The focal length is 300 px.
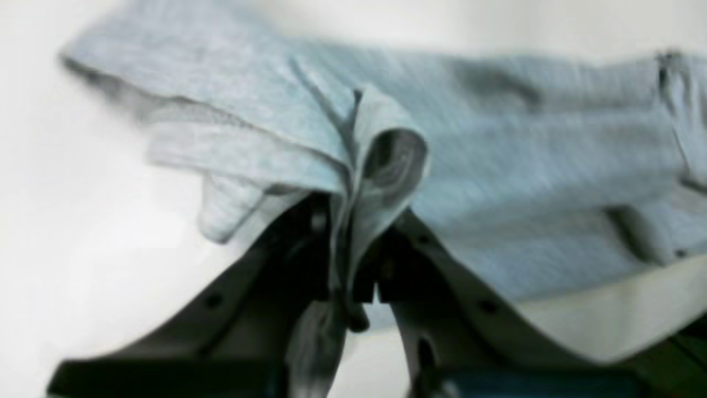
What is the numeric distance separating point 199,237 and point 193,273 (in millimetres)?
23

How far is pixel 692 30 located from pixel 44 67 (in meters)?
0.51

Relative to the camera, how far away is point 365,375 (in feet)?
0.74

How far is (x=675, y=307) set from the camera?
0.997ft

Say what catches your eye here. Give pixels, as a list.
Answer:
- shirt (496, 166)

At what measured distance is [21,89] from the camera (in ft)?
0.51

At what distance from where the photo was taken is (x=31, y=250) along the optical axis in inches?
6.46

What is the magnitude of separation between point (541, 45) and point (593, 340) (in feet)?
0.87

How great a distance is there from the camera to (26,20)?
0.506 ft

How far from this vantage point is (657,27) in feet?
0.86

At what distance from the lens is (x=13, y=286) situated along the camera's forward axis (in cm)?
16.3

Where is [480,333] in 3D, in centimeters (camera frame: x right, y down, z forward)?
(2.2, 2.4, 5.5)

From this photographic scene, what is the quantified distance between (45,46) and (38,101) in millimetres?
30

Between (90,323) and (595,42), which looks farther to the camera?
(595,42)

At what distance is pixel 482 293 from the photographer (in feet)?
0.22

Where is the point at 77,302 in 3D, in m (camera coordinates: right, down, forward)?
(-0.164, 0.058, 0.172)

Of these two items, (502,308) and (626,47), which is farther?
(626,47)

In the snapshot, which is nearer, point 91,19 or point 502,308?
point 502,308
